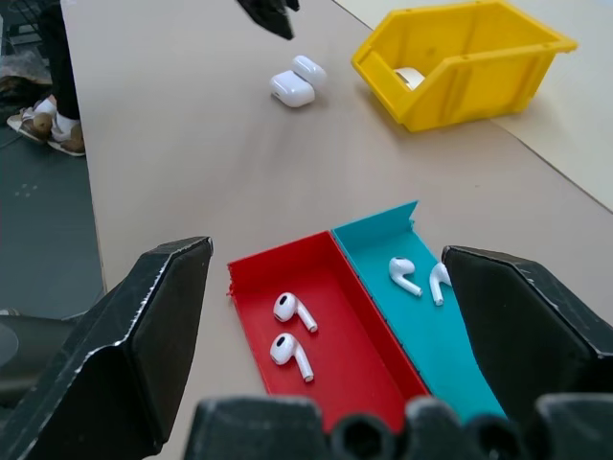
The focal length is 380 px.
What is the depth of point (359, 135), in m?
0.376
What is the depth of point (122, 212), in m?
0.305
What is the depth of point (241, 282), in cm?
25.0
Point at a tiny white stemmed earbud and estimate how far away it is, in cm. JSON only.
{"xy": [400, 267], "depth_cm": 26.2}
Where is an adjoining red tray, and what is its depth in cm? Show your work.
Position in the image: (365, 374)
Opposite edges: (262, 378), (375, 308)
Size in pixels = √((375 - 262)² + (378 - 308)²) = 133 px
Actual size ≈ 7.9 cm
Depth = focal length · actual size / size in pixels = 380 · 7.9 / 133 = 22.6 cm
